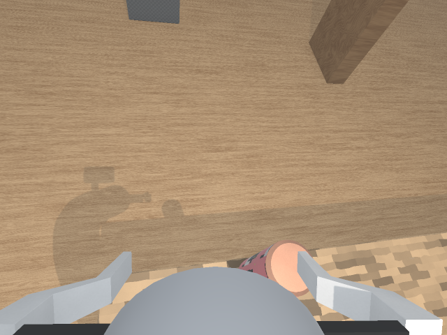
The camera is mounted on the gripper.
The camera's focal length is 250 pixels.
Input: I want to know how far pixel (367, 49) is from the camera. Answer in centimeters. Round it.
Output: ~151 cm.
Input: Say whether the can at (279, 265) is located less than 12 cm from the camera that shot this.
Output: No.
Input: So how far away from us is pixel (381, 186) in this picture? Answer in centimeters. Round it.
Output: ~140 cm.
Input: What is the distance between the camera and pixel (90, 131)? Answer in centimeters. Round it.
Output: ~123 cm.
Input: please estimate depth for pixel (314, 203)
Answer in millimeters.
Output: ~1270 mm.
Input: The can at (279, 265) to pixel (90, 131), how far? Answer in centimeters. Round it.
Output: ~125 cm.
